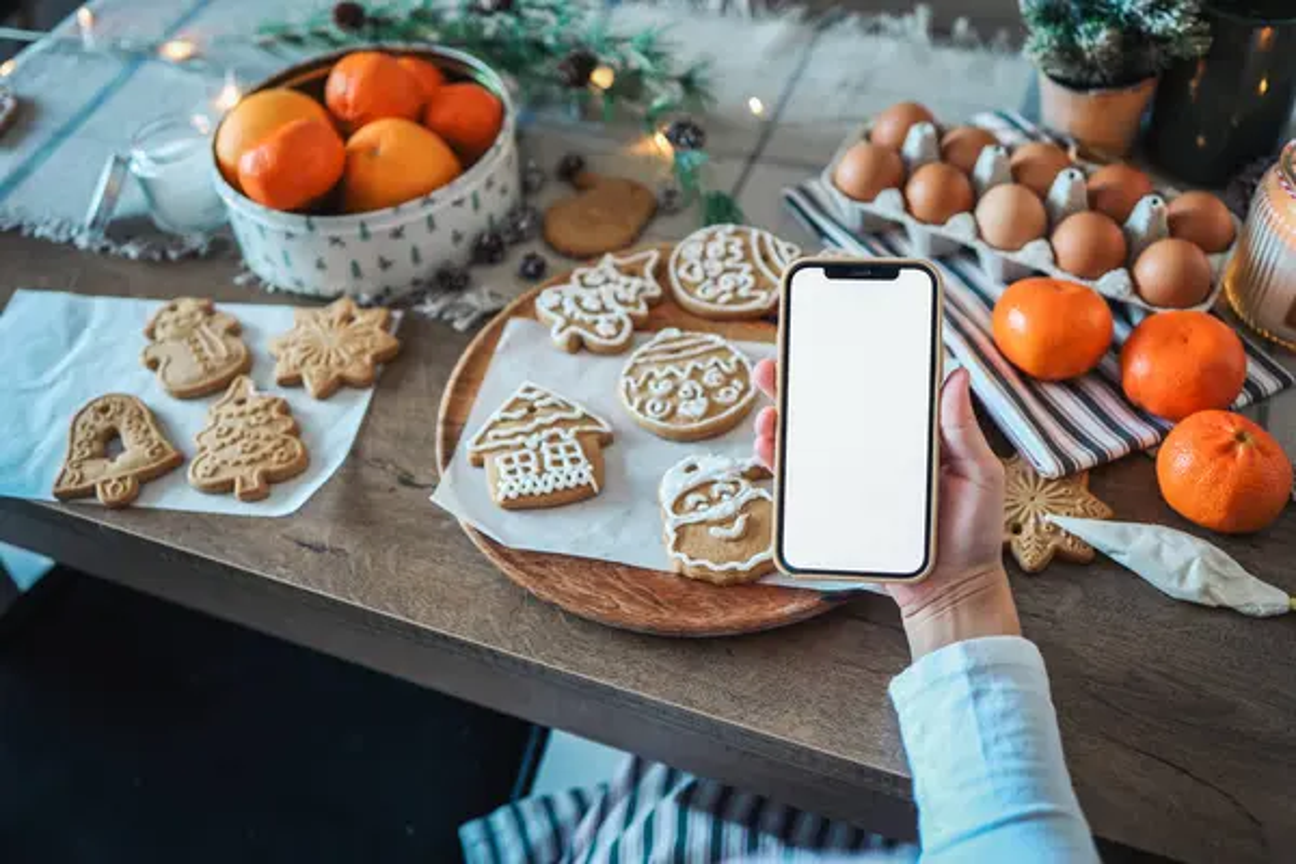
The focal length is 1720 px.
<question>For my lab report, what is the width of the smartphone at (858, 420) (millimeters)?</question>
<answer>Just about 78mm.</answer>
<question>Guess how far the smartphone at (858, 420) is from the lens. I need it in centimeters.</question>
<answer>Around 86.8cm.</answer>
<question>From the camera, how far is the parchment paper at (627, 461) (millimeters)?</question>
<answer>That's 997mm.</answer>
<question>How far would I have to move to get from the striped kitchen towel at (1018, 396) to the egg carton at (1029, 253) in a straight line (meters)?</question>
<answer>That's roughly 0.099m.</answer>
